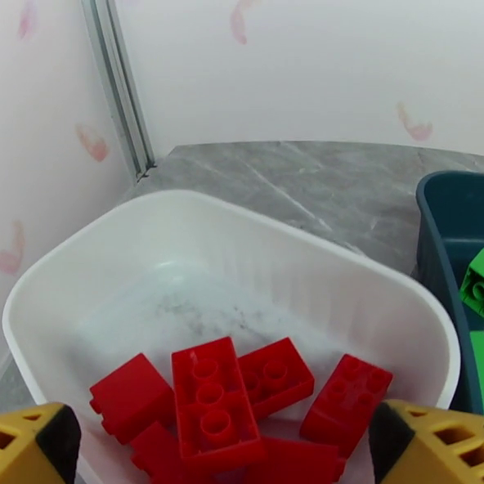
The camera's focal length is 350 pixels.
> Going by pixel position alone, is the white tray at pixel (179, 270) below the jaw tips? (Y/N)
N.
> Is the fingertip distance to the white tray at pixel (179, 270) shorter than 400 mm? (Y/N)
Y.
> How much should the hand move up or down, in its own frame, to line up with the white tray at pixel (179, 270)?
Down 52 mm.
